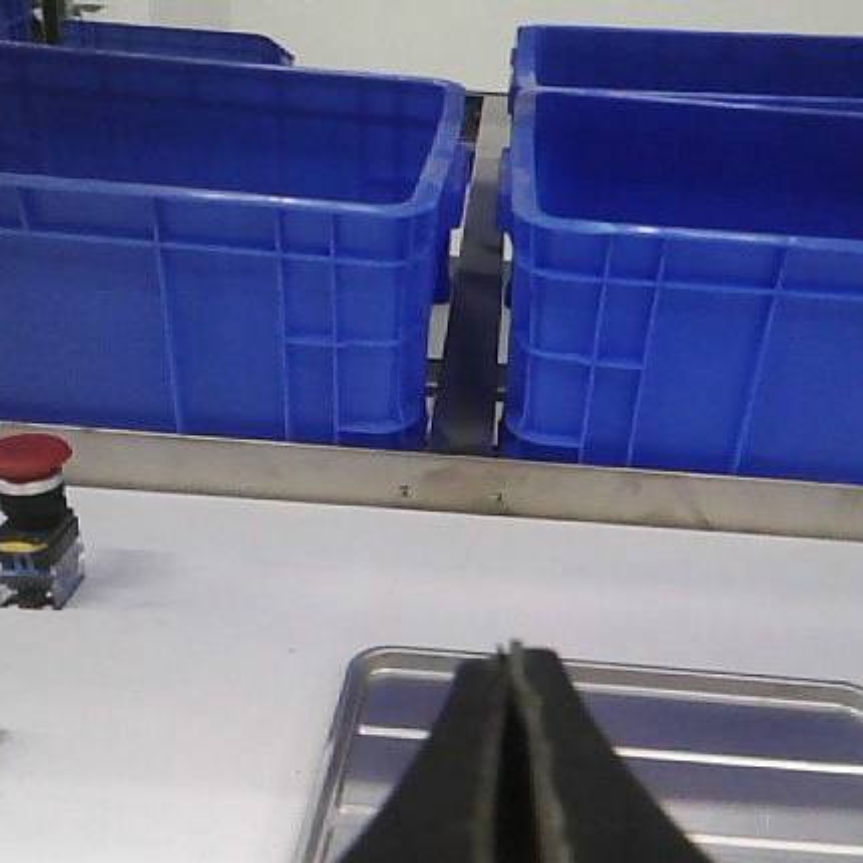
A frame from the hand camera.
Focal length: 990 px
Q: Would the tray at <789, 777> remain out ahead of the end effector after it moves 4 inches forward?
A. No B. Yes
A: B. Yes
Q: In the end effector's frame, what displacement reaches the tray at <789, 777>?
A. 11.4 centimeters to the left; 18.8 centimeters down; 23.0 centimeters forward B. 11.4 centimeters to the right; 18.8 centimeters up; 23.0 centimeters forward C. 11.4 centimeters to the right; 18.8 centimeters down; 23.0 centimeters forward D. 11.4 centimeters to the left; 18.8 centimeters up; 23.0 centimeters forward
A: C. 11.4 centimeters to the right; 18.8 centimeters down; 23.0 centimeters forward
